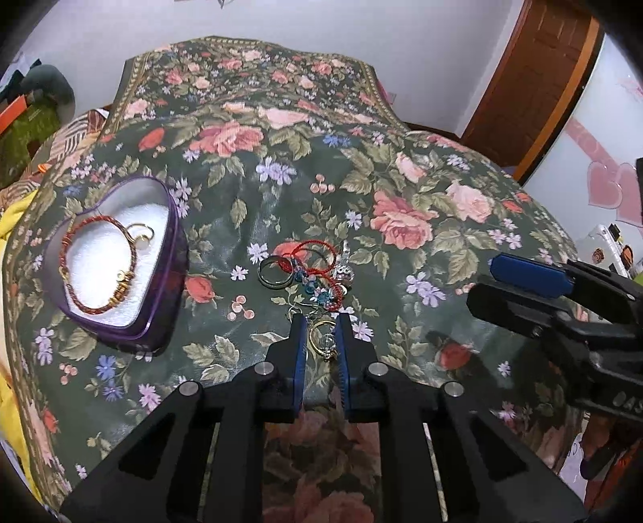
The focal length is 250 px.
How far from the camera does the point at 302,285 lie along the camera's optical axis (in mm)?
147

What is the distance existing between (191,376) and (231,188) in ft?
0.406

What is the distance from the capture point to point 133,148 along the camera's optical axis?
163 millimetres

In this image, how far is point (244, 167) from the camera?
6.46 inches

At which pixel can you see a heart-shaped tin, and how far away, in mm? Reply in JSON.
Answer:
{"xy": [160, 322], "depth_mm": 100}

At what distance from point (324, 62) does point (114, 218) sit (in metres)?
0.724

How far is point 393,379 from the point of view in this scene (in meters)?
0.071

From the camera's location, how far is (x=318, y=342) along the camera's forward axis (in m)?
0.129

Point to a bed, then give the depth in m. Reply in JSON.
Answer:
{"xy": [402, 169], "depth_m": 0.211}

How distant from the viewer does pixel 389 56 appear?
1179mm

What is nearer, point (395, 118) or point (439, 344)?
point (439, 344)

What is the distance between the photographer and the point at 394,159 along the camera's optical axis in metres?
0.212

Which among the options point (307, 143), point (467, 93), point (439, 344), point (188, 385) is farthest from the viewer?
point (467, 93)

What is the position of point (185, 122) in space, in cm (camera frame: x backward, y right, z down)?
(-18.0, -12.9, -12.8)

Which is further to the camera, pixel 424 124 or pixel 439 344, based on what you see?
pixel 424 124

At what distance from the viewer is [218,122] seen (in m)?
0.189

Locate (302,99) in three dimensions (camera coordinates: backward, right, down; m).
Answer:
(-0.350, -0.034, -0.265)

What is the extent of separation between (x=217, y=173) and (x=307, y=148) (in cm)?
7.7
